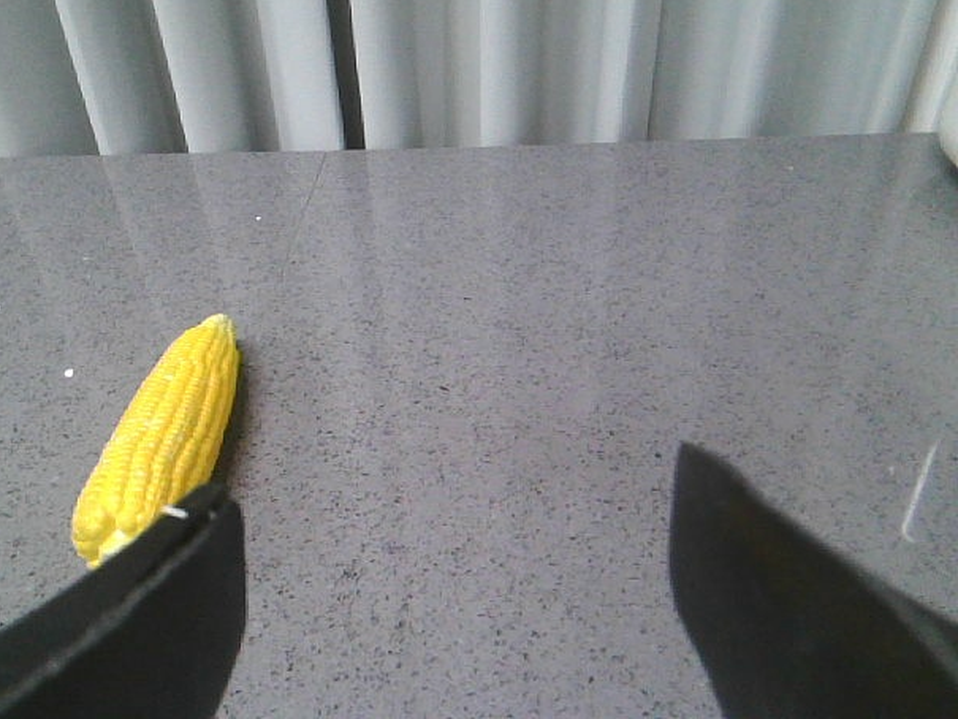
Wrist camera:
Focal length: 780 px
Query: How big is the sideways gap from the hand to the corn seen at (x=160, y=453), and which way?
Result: Roughly 13.4 cm left for the corn seen at (x=160, y=453).
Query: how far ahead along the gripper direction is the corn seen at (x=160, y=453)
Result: About 21.2 cm, forward only.
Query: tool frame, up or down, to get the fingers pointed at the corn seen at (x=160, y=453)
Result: For pointing at the corn seen at (x=160, y=453), the required vertical shift in gripper coordinates is down.
